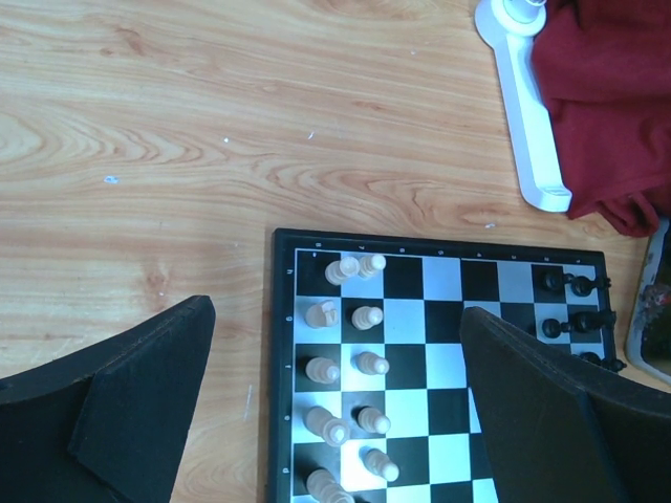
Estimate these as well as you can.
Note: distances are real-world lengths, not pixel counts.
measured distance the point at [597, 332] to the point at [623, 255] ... 9.2 centimeters
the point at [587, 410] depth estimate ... 7.3 centimeters
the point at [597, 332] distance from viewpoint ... 36.7 centimeters
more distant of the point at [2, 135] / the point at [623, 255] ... The point at [623, 255]
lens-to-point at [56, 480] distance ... 6.9 centimeters
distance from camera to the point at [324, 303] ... 27.4 centimeters
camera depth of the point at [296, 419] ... 29.0 centimeters
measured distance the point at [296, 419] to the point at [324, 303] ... 8.1 centimeters
